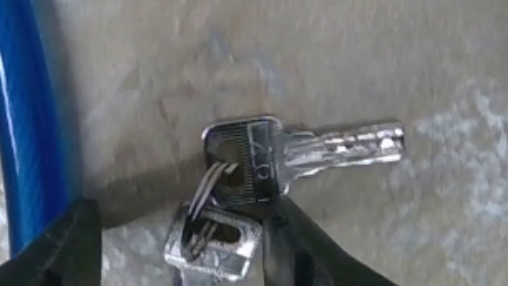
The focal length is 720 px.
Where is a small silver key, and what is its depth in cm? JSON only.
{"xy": [276, 155], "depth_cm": 14.6}
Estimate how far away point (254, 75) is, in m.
0.142
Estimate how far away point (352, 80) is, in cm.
14.3
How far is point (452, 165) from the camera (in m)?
0.149
